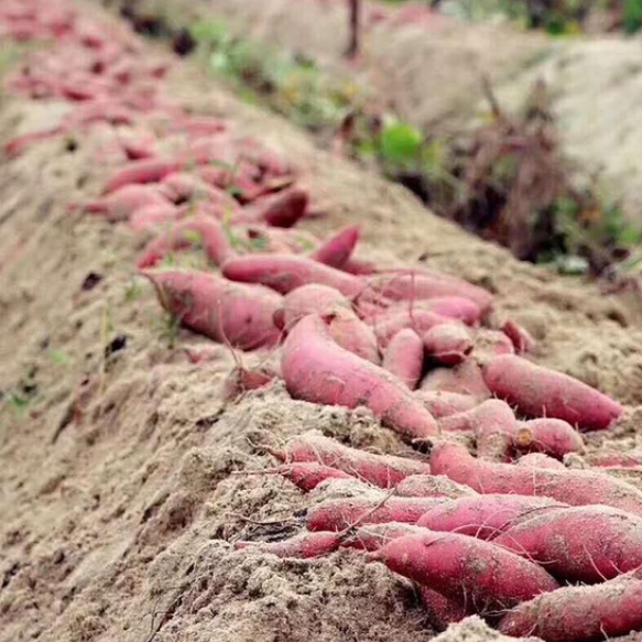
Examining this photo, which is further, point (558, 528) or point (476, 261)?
point (476, 261)

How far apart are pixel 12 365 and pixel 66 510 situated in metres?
1.31

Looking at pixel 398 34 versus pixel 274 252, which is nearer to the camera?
pixel 274 252

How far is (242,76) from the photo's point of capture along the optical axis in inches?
389

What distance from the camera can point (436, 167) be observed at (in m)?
6.83

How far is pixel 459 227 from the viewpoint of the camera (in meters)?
6.32

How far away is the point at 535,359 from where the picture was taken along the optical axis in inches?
141

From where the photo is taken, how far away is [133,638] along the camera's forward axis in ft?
8.19

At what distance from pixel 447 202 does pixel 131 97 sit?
1.74m

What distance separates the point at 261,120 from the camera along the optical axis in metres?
7.38

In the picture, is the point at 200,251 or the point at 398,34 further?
the point at 398,34

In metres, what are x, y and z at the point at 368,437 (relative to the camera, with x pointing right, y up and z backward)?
(0.10, -0.24, -2.76)

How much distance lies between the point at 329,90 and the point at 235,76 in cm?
94

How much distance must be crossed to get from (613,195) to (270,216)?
3.78 metres

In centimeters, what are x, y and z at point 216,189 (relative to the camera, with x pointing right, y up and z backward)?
(-36, 46, -482)

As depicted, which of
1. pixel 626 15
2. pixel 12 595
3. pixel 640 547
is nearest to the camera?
pixel 640 547

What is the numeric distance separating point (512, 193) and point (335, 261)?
2422 mm

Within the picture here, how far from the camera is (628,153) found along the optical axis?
8.44 metres

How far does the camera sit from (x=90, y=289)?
4.53 meters

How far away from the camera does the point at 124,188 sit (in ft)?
16.7

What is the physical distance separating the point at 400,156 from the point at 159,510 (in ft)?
14.3

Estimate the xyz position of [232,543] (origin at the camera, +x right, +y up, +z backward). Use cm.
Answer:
(-16, -40, -244)

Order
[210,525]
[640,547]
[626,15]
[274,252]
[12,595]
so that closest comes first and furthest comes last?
1. [640,547]
2. [210,525]
3. [12,595]
4. [274,252]
5. [626,15]
